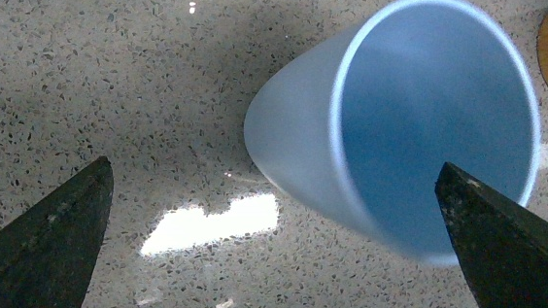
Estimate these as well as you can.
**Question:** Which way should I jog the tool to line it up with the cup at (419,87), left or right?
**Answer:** Right for the cup at (419,87).

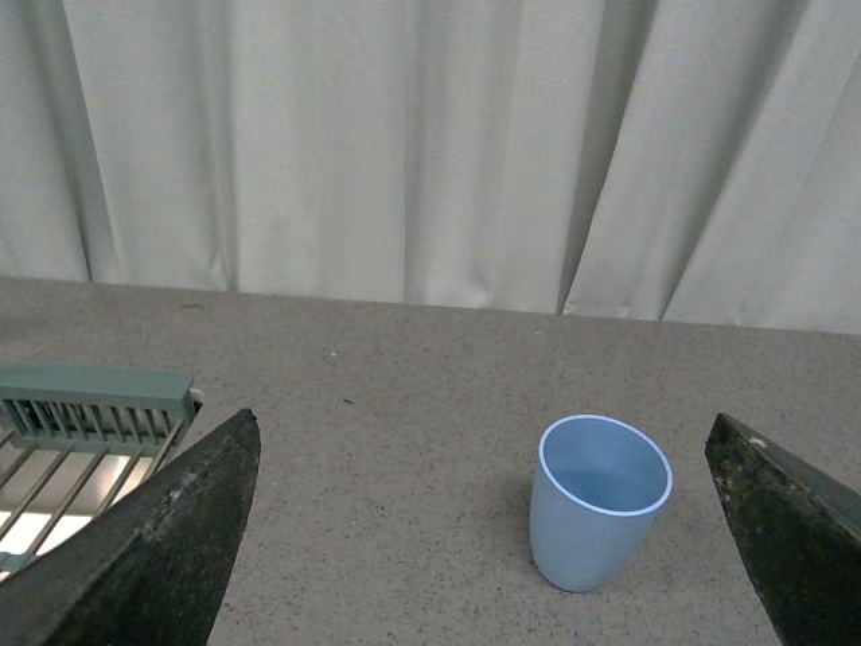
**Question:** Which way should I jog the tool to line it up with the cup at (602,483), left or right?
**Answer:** Right for the cup at (602,483).

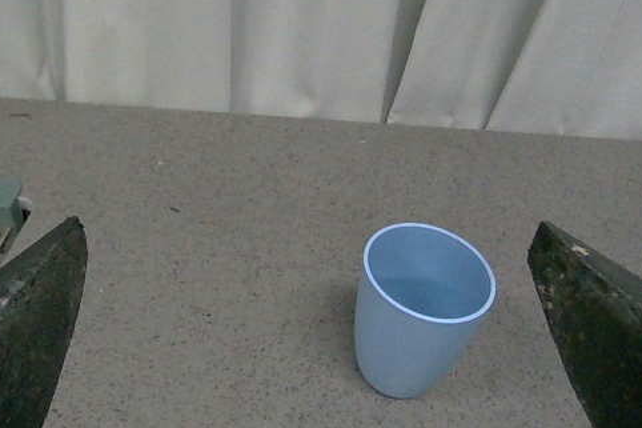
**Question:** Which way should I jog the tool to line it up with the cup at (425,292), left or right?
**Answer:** Right for the cup at (425,292).

